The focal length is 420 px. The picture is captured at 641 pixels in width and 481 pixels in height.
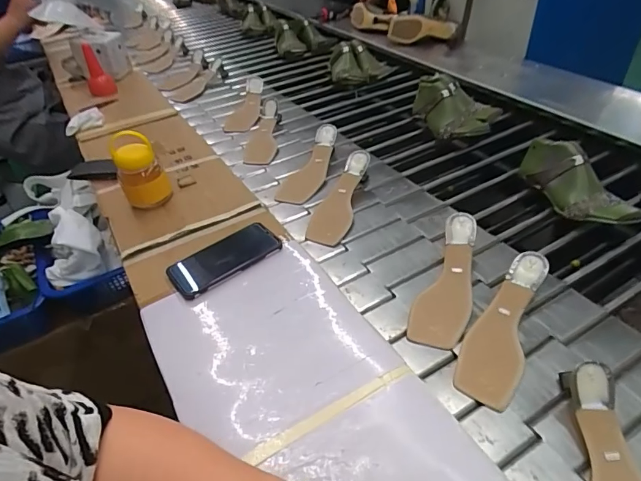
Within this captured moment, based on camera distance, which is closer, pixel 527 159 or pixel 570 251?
pixel 527 159

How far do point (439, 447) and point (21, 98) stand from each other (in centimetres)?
164.0

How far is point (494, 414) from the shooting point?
0.477 metres

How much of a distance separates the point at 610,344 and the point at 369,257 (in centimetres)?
35.2

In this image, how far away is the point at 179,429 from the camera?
13.54 inches

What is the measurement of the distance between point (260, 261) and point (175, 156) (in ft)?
1.360

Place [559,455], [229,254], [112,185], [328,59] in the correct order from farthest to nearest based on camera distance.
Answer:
[328,59] > [112,185] > [229,254] > [559,455]

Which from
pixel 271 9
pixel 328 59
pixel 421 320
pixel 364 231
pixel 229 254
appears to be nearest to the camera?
pixel 421 320

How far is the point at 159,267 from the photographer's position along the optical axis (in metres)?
0.640

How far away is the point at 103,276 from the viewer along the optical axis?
2.791 ft

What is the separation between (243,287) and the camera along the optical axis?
60.1cm

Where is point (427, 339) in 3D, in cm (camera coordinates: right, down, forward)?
(14.4, 13.4, 56.0)

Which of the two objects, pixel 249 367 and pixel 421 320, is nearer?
pixel 249 367

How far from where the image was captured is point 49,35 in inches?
60.01

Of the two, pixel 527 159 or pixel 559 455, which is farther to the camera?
pixel 527 159

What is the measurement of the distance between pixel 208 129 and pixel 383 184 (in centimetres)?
52.3

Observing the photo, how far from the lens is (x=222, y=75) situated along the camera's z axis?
4.380ft

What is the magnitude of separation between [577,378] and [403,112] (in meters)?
0.820

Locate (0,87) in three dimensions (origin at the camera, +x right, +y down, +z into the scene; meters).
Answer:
(-1.020, -0.488, 1.376)

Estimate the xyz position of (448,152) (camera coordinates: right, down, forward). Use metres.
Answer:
(0.293, -0.201, 0.962)

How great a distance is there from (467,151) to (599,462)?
67.2 cm

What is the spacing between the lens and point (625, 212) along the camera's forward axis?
0.649m

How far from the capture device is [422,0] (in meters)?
2.153
